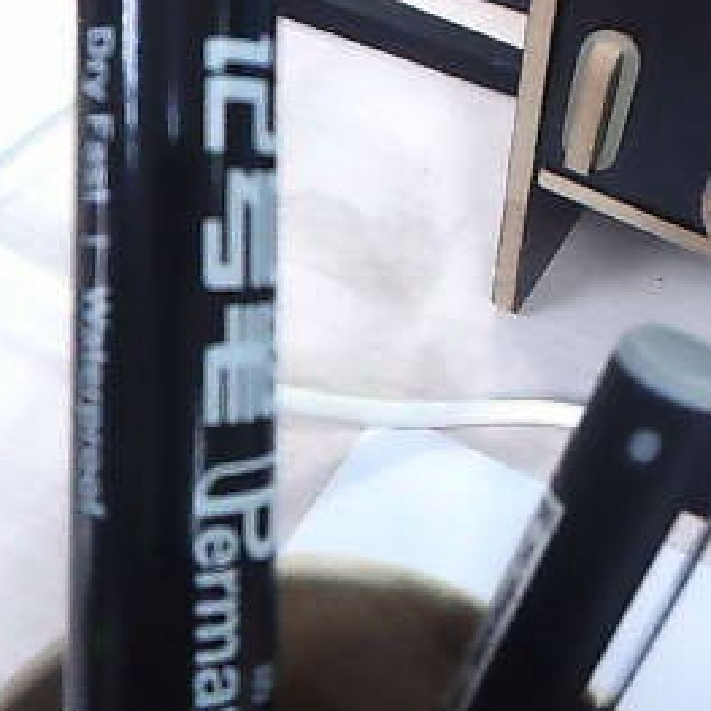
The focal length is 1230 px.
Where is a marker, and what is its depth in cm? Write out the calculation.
Position in the image: (168, 306)
Endpoints: (78, 273), (275, 277)
Apparent size = sqrt((275 - 78)**2 + (277 - 273)**2) = 197 px
True size ~ 1.5 cm
Distance = focal length * true size / apparent size = 1230 * 1.5 / 197 = 9.4 cm
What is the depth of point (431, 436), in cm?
24.7
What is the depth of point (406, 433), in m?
0.247
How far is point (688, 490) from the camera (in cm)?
10.1
